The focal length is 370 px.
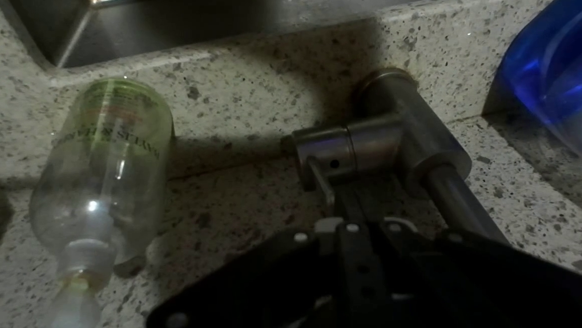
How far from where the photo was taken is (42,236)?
20.0 centimetres

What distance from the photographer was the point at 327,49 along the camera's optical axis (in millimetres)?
294

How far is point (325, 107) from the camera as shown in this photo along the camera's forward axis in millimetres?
330

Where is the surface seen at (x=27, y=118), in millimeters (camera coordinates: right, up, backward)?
(-205, 35, -284)

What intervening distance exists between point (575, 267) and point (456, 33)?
19.4cm

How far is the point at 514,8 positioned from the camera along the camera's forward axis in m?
0.30

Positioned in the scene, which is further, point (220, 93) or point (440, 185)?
point (220, 93)

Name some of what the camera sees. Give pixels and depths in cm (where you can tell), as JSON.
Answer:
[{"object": "faucet", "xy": [421, 125], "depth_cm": 26.9}, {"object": "clear bottle", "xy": [109, 180]}, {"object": "lever", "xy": [322, 181]}]

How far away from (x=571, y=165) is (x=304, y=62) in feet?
0.79

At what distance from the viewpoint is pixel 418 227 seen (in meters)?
0.28

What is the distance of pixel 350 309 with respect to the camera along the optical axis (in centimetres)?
8.0

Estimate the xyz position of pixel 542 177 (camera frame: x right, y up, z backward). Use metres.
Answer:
(0.208, -0.011, -0.311)

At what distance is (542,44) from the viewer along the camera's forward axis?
0.30m

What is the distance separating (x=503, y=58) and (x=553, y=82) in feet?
0.17

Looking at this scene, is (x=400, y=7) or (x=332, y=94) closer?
(x=400, y=7)

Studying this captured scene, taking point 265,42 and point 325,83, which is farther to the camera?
point 325,83

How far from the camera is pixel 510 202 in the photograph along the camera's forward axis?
29.5cm

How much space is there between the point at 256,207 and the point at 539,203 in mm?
225
